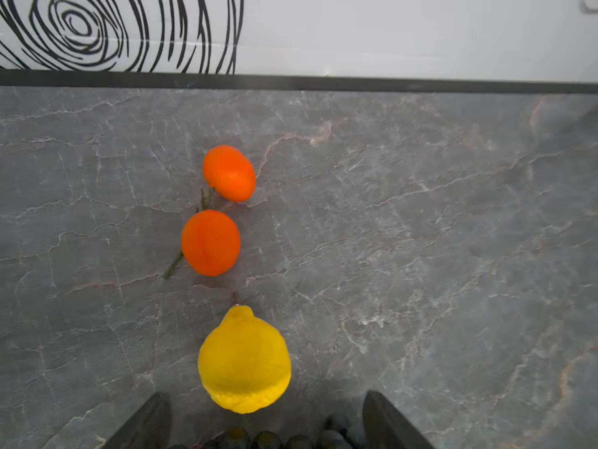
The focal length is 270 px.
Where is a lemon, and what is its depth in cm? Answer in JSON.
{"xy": [245, 368], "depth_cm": 14.7}
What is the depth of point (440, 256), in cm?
24.7
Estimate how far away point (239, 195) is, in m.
0.207
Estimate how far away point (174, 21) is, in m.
0.259
